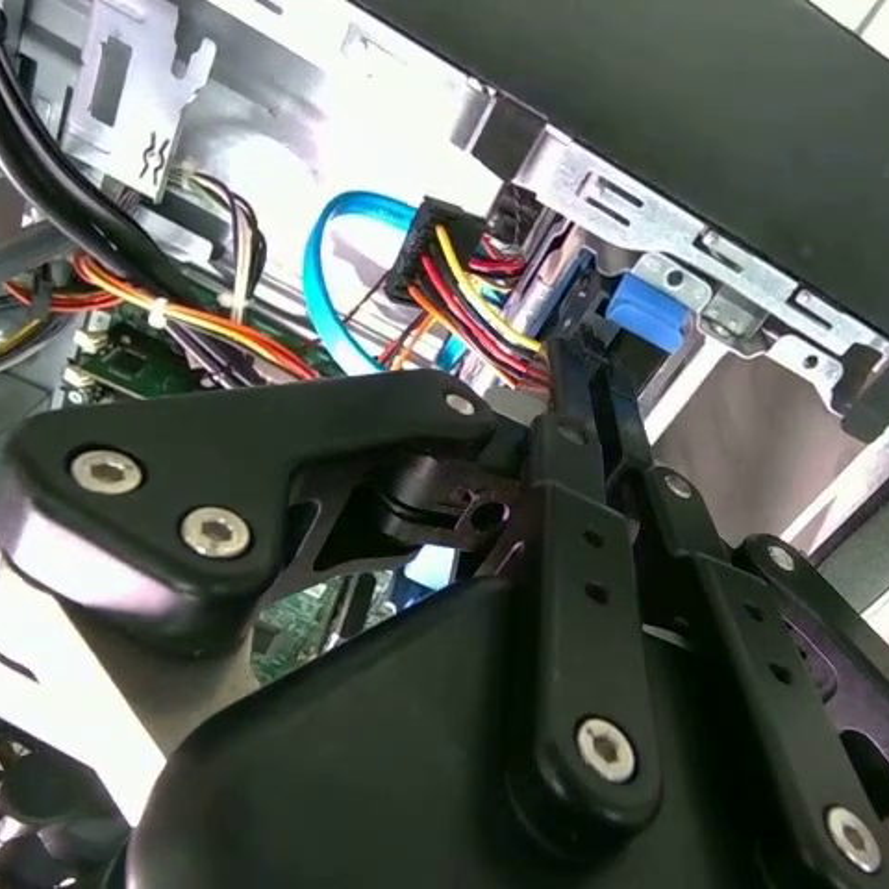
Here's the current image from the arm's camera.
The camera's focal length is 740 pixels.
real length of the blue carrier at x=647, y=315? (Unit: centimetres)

1.8 centimetres

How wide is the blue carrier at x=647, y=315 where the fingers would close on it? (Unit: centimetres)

1.1 centimetres

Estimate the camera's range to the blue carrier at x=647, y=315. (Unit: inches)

5.9 inches

